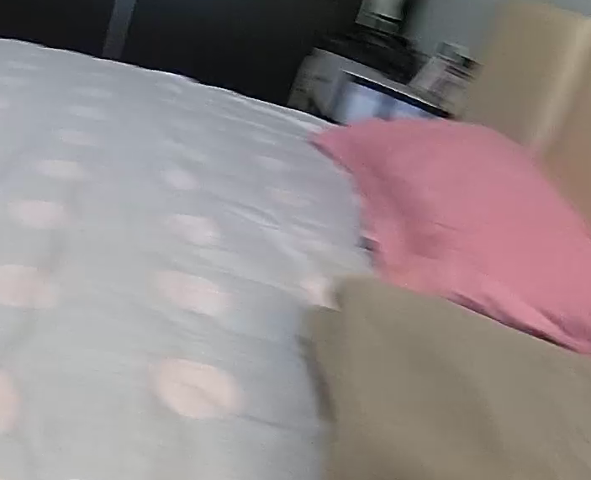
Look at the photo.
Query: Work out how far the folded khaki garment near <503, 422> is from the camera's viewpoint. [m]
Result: ~0.463 meters
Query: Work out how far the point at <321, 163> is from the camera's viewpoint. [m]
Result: ~1.219 meters
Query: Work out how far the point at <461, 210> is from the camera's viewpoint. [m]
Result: ~0.902 meters
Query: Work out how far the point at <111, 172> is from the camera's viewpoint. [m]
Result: ~0.805 meters
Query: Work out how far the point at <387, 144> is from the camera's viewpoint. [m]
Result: ~1.152 meters
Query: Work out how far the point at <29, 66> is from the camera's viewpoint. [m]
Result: ~1.185 meters
